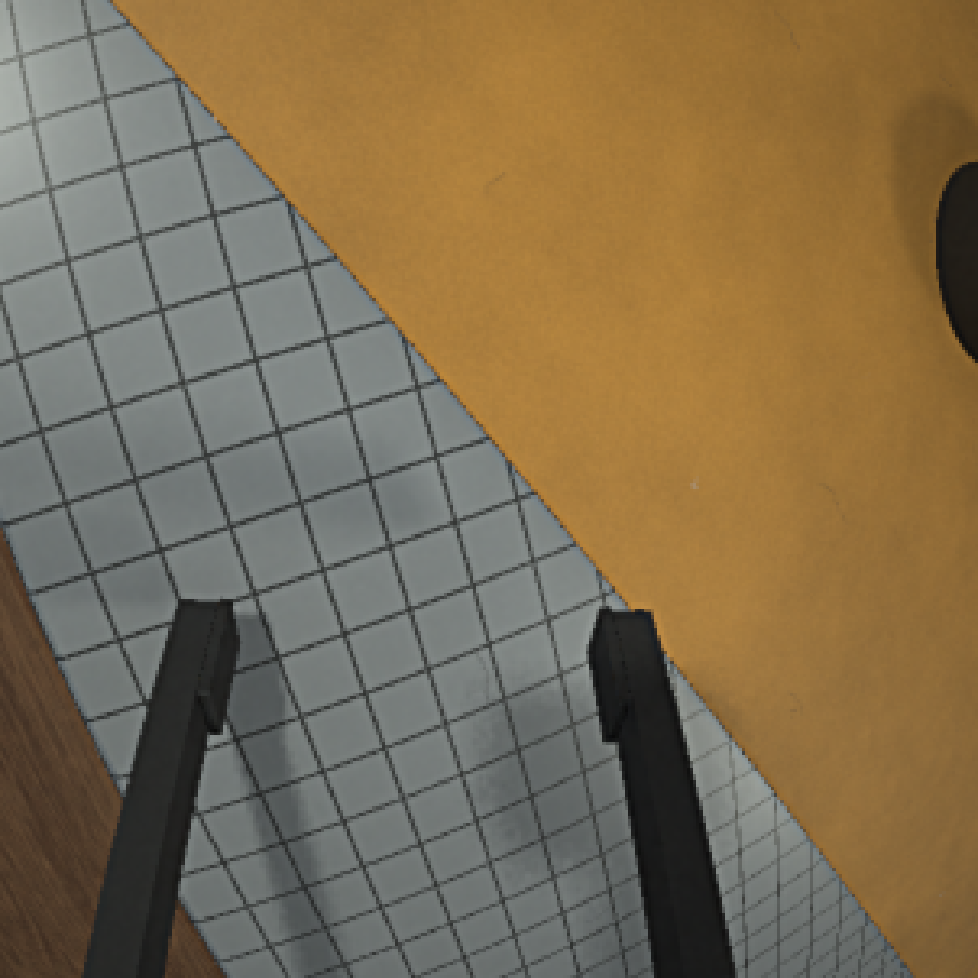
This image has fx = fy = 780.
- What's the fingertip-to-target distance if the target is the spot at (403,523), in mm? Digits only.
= 21
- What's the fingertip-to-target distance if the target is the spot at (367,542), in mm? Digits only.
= 20
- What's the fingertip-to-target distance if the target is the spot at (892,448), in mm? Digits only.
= 122
